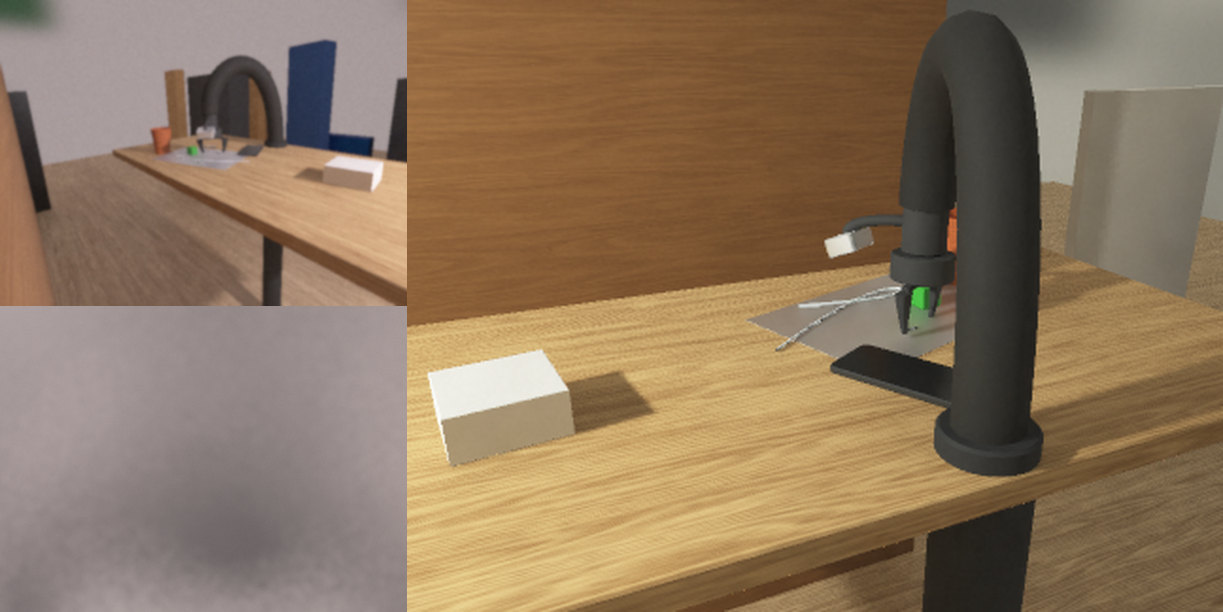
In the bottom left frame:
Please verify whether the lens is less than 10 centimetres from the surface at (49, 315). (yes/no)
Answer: yes
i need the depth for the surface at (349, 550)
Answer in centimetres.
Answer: 9 centimetres
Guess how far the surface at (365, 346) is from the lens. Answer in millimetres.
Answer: 80 millimetres
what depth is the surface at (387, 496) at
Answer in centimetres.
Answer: 9 centimetres
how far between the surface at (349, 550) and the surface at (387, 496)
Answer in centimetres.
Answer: 1 centimetre
